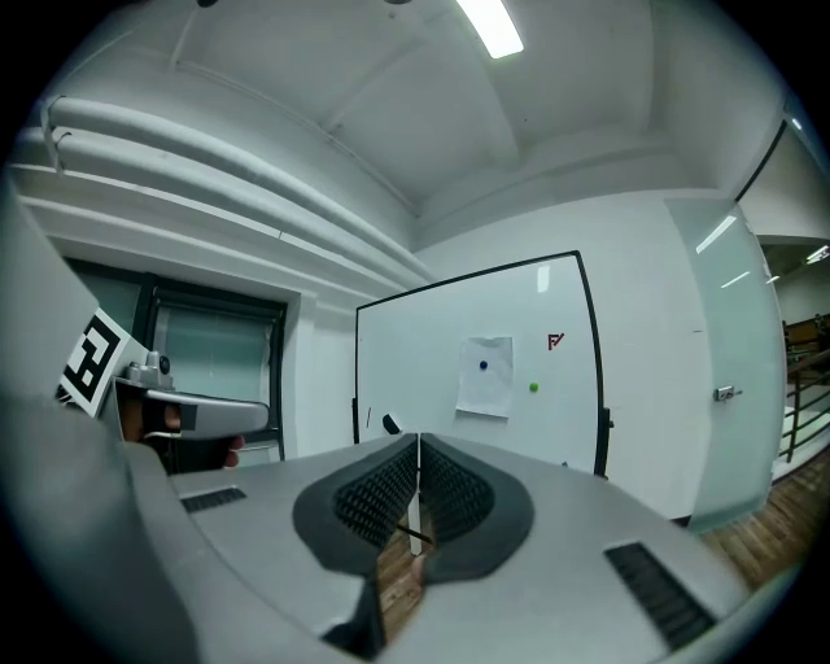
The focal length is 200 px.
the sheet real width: 0.214 m
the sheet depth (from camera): 0.725 m
